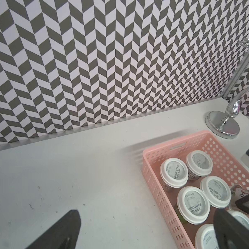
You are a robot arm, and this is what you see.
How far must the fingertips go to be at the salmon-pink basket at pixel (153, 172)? 9.5 in
